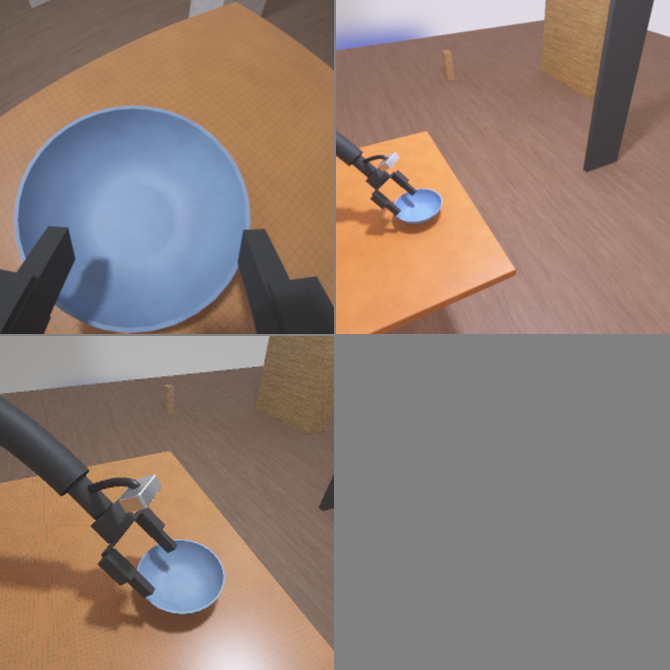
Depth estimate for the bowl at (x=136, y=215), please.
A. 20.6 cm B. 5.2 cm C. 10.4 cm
A

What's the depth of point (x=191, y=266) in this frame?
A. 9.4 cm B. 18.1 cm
B

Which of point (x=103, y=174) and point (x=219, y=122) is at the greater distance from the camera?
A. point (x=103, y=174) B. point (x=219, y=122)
B

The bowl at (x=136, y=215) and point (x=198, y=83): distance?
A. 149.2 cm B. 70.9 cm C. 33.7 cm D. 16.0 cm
D

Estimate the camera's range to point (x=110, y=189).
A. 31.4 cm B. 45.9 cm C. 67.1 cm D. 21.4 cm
D

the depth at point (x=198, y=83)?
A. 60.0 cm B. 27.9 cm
B

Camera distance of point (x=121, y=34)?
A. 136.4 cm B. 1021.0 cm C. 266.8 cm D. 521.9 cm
A

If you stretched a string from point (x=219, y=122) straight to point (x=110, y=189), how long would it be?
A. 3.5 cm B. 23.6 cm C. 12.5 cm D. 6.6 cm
C

